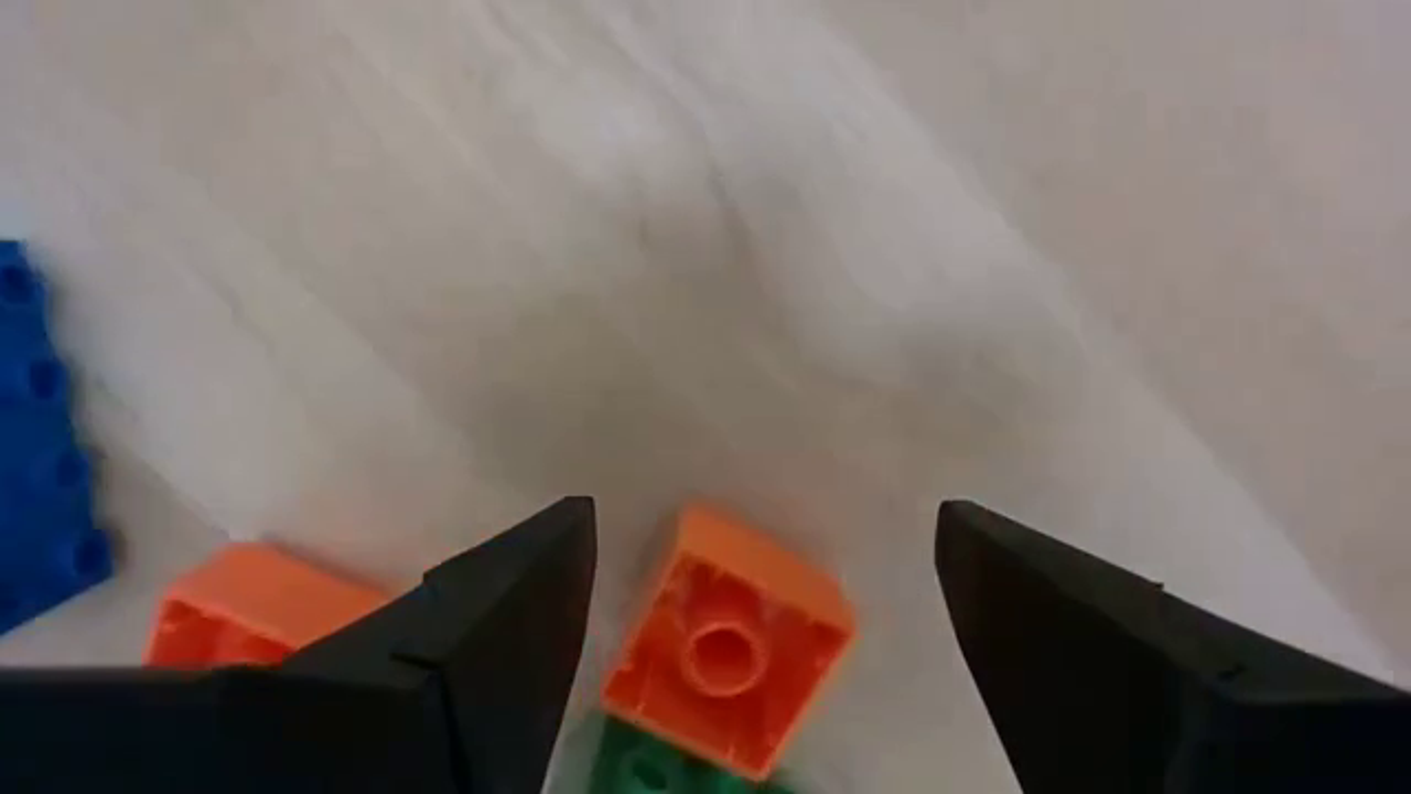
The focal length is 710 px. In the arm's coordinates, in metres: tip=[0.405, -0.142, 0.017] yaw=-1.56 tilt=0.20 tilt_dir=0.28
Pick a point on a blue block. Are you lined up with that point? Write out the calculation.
Blue block: at (40, 466)
Spot straight below the gripper: (776, 483)
Offset right in the image ≈ -0.125 m
Offset up in the image ≈ 0.005 m
Image right, in the arm's axes = (cos(yaw), sin(yaw)) = (cos(-1.56), sin(-1.56)) = (0.011, -1.000)
Image up, in the arm's axes = (-sin(yaw), cos(yaw)) = (1.000, 0.011)
Move = offset right × image right + offset up × image up = -0.125 × (0.011, -1.000) + 0.005 × (1.000, 0.011) = (0.004, 0.125) m
Goal = tip + move = (0.405, -0.142) + (0.004, 0.125) = (0.409, -0.017) m
Length of the move = √(0.004² + 0.125²) = 0.125 m
Lined up (within 0.02 m)? 0.125 ≥ 0.02, so no
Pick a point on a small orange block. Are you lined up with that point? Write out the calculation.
Small orange block: at (726, 642)
Spot straight below the gripper: (776, 483)
Offset right in the image ≈ -0.008 m
Offset up in the image ≈ -0.025 m
Image right, in the arm's axes = (cos(yaw), sin(yaw)) = (cos(-1.56), sin(-1.56)) = (0.011, -1.000)
Image up, in the arm's axes = (-sin(yaw), cos(yaw)) = (1.000, 0.011)
Move = offset right × image right + offset up × image up = -0.008 × (0.011, -1.000) + (-0.025) × (1.000, 0.011) = (-0.025, 0.008) m
Goal = tip + move = (0.405, -0.142) + (-0.025, 0.008) = (0.380, -0.134) m
Length of the move = √((-0.025)² + 0.008²) = 0.026 m
Lined up (within 0.02 m)? 0.026 ≥ 0.02, so no
